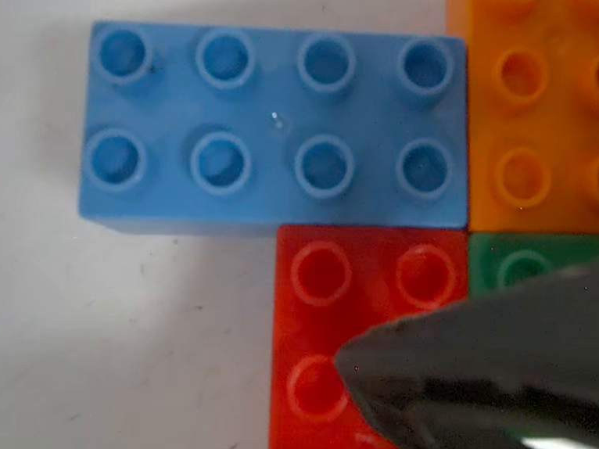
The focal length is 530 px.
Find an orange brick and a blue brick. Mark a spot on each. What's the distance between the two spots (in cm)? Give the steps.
Orange brick: pixel (558, 46), depth ≈ 9.0 cm
Blue brick: pixel (273, 128), depth ≈ 8.6 cm
Gap across the image ≈ 5.0 cm
Depth gap = 9.0 − 8.6 = 0.4 cm
Total distance = √(gap across the image² + depth gap²) = √(5.0² + 0.4²) = 5.0 cm
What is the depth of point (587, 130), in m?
0.09
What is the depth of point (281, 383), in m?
0.08
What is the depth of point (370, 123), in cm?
8.7
